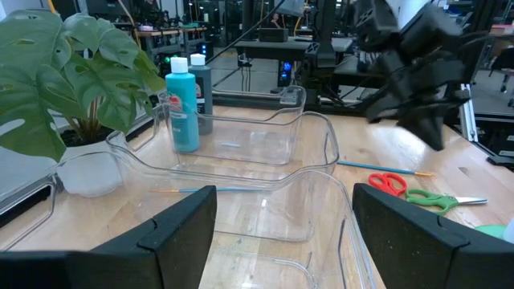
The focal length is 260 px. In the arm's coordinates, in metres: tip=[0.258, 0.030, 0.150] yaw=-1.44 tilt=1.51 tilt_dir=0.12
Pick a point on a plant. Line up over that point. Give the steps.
Plant: at (90, 87)
Going straight down, the gripper lands: below the image
Offset right in the image: about -0.178 m
Offset up in the image: about 0.167 m
Image right, in the arm's axes = (cos(yaw), sin(yaw)) = (cos(-1.44), sin(-1.44)) = (0.130, -0.991)
Image up, in the arm's axes = (-sin(yaw), cos(yaw)) = (0.991, 0.130)
Move = offset right * image right + offset up * image up = -0.178 * (0.130, -0.991) + 0.167 * (0.991, 0.130) = (0.142, 0.198) m
Goal = tip + move = (0.258, 0.030) + (0.142, 0.198) = (0.400, 0.228) m
Length of the move = sqrt(0.142^2 + 0.198^2) = 0.244 m
Lined up to begin with (within 0.02 m)? 0.244 >= 0.02, so no
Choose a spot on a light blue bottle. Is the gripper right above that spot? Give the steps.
Light blue bottle: at (181, 83)
Going straight down, the gripper lands: below the image
Offset right in the image: about -0.138 m
Offset up in the image: about 0.346 m
Image right, in the arm's axes = (cos(yaw), sin(yaw)) = (cos(-1.44), sin(-1.44)) = (0.130, -0.991)
Image up, in the arm's axes = (-sin(yaw), cos(yaw)) = (0.991, 0.130)
Move = offset right * image right + offset up * image up = -0.138 * (0.130, -0.991) + 0.346 * (0.991, 0.130) = (0.325, 0.182) m
Goal = tip + move = (0.258, 0.030) + (0.325, 0.182) = (0.583, 0.212) m
Length of the move = sqrt(0.325^2 + 0.182^2) = 0.372 m
Lined up (within 0.02 m)? 0.372 >= 0.02, so no
